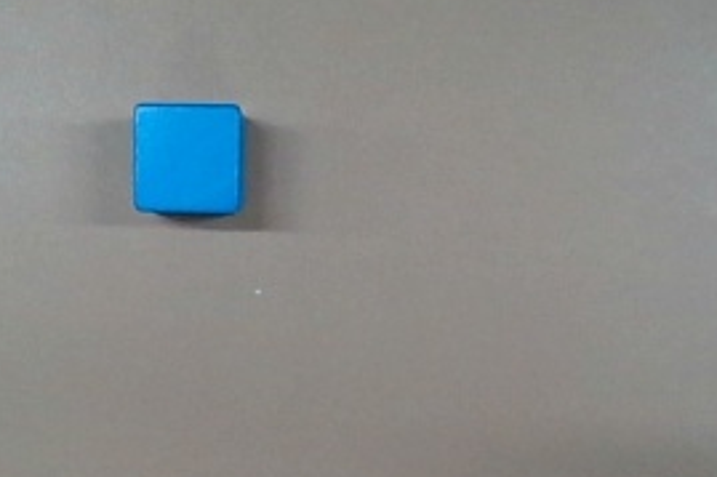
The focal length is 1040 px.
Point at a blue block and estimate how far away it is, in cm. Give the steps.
Pixel: (187, 147)
Endpoints: (134, 159), (243, 159)
Size in the image = 243 - 134 = 109 px
Actual size: about 5.0 cm
Distance = focal length * actual size / size in the image = 1040 * 5.0 / 109 = 47.7 cm
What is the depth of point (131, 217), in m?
0.526
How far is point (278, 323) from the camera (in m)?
0.534
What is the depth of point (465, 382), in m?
0.539
